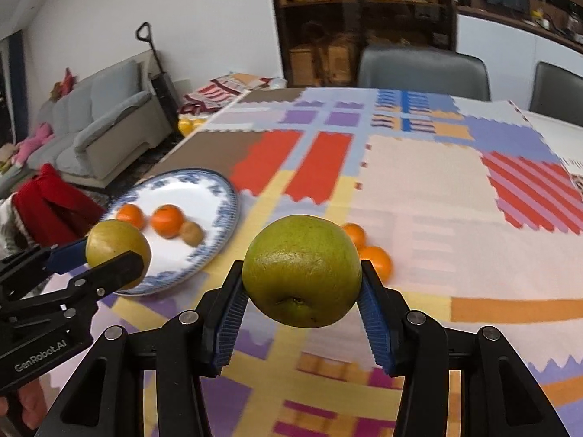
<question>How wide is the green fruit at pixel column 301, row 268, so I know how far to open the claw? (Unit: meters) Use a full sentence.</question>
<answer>The span of the green fruit at pixel column 301, row 268 from edge to edge is 0.044 m.</answer>
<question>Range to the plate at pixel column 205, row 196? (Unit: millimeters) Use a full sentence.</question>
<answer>The distance from the camera to the plate at pixel column 205, row 196 is 333 mm.</answer>
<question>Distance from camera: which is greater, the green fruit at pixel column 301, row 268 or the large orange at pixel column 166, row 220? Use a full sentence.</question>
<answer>Between the green fruit at pixel column 301, row 268 and the large orange at pixel column 166, row 220, the object deeper in the scene is the large orange.</answer>
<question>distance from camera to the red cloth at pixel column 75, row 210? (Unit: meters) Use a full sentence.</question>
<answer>The camera is separated from the red cloth at pixel column 75, row 210 by 0.399 m.</answer>
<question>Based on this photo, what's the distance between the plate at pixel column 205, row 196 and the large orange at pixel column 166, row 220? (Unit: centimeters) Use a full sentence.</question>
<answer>As the crow flies, the plate at pixel column 205, row 196 to the large orange at pixel column 166, row 220 is 7.3 cm.</answer>
